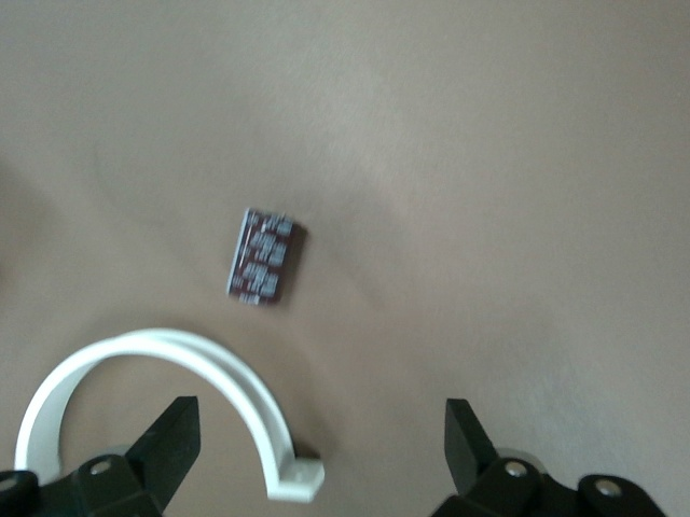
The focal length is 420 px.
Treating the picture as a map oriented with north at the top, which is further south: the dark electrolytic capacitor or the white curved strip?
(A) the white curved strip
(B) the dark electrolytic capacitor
A
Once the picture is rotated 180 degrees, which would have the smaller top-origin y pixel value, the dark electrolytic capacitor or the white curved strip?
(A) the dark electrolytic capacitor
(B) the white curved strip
B
